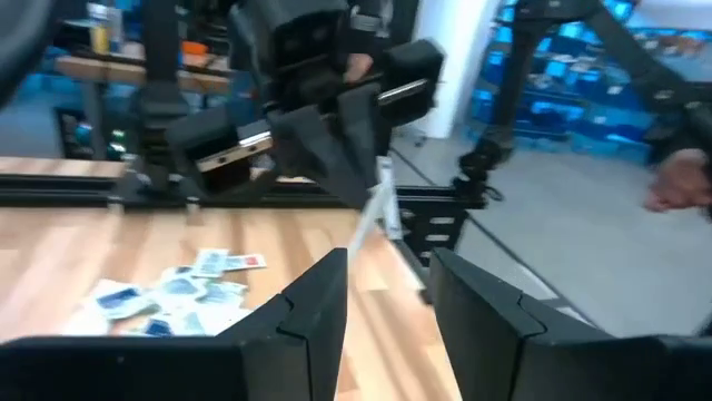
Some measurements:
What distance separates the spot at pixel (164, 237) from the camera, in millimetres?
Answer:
501 millimeters.
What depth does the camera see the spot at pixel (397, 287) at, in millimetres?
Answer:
491 millimeters.
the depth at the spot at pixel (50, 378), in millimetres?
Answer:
36 millimeters.
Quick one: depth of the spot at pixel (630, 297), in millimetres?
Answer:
2104 millimeters.
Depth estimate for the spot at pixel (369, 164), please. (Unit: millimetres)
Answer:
223 millimeters.
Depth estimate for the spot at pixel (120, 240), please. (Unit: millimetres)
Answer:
480 millimeters.
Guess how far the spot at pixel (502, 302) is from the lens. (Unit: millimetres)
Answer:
70 millimeters.
